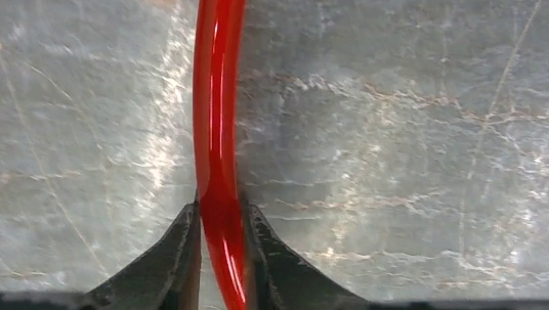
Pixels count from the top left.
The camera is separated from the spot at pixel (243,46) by 13.2cm.
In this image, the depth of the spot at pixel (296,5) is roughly 12.7cm.
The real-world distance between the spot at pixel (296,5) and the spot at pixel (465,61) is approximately 5.1cm.
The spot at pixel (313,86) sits 13.6cm from the camera.
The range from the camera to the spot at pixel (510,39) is 13.1cm.
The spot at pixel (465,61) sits 13.4cm from the camera.
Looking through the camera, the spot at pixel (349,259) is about 16.0cm away.
